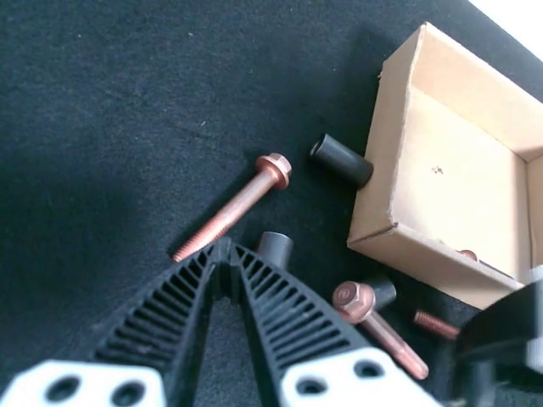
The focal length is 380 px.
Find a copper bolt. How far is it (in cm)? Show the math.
Pixel: (353, 298)
Edges: (341, 284), (423, 378)
Size in pixels = sqrt((423 - 341)^2 + (378 - 284)^2) = 125 px
Real size ≈ 6.5 cm
Distance = focal length * real size / size in pixels = 380 * 6.5 / 125 = 19.8 cm
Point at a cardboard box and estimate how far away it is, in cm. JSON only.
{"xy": [455, 147], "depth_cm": 29.4}
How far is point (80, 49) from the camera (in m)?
0.198
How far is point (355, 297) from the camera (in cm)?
18.5
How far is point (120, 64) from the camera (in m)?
0.202
